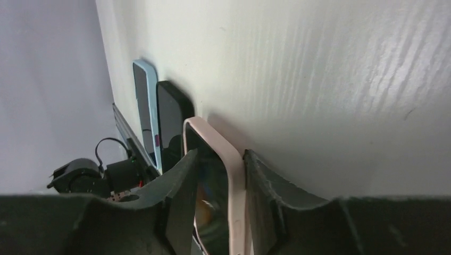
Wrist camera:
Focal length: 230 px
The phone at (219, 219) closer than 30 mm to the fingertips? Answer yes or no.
No.
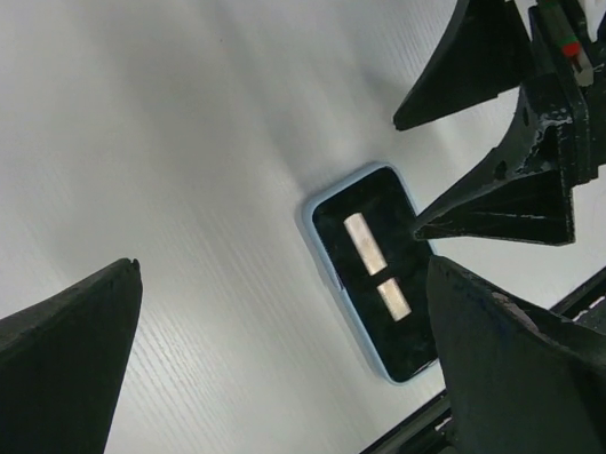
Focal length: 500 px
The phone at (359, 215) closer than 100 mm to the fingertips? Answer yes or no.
No.
